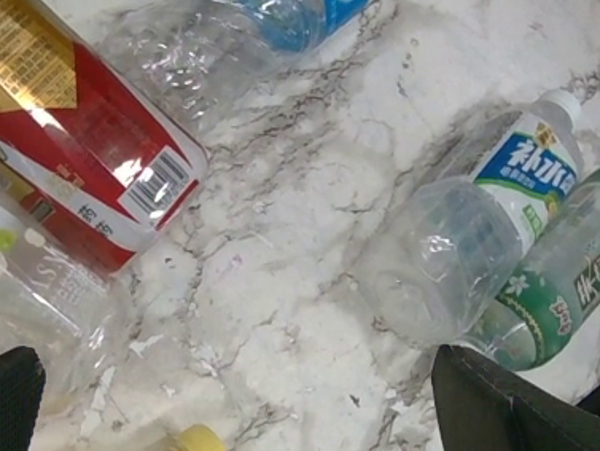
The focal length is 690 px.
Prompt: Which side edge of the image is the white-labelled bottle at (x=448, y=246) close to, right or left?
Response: Right

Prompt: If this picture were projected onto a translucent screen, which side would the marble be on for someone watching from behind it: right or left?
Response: Left

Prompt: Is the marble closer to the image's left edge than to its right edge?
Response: No

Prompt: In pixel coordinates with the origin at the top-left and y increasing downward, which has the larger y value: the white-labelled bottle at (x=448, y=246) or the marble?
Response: The white-labelled bottle

